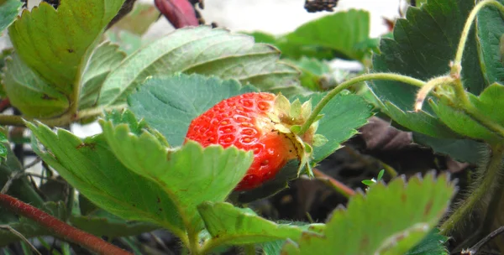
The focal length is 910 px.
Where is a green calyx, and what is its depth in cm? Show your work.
Position in the image: (292, 128)
Endpoints: (280, 93), (312, 175)
Size in pixels = sqrt((312 - 280)**2 + (175 - 93)**2) = 88 px
Actual size ~ 2.0 cm
Distance from the camera = focal length * actual size / size in pixels = 910 * 2.0 / 88 = 20.7 cm
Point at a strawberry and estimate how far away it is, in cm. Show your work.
Position in the image: (256, 132)
Endpoints: (192, 121), (318, 139)
Size in pixels = sqrt((318 - 192)**2 + (139 - 121)**2) = 127 px
Actual size ~ 2.9 cm
Distance from the camera = focal length * actual size / size in pixels = 910 * 2.9 / 127 = 20.8 cm
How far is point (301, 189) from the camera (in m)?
0.31
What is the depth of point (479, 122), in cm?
20.2
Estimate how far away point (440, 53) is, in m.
0.23
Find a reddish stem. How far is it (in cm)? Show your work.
Position in the image: (334, 183)
Endpoints: (312, 169), (353, 195)
Size in pixels = sqrt((353 - 312)**2 + (195 - 169)**2) = 49 px
Actual size ~ 1.4 cm
Distance from the camera = focal length * actual size / size in pixels = 910 * 1.4 / 49 = 26.0 cm
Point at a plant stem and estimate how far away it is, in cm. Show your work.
Position in the image: (351, 83)
Endpoints: (301, 127), (423, 81)
Size in pixels = sqrt((423 - 301)**2 + (127 - 81)**2) = 130 px
Actual size ~ 2.8 cm
Distance from the camera = focal length * actual size / size in pixels = 910 * 2.8 / 130 = 19.6 cm
